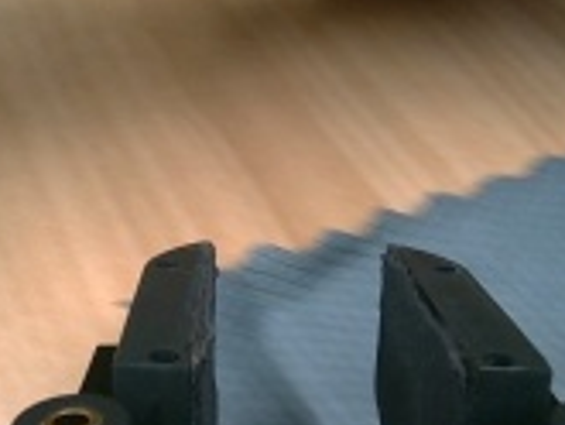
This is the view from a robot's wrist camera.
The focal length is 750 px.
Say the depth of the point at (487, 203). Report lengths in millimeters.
approximately 158 millimeters

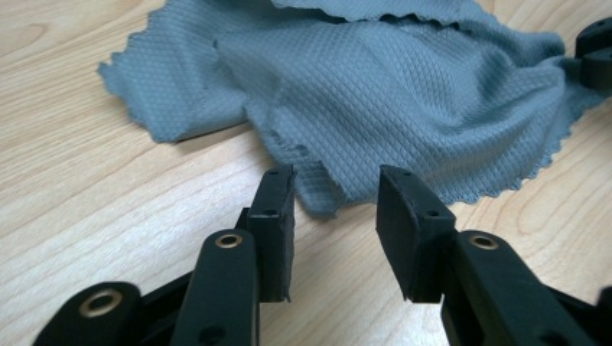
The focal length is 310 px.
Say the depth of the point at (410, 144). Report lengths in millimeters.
approximately 114 millimeters

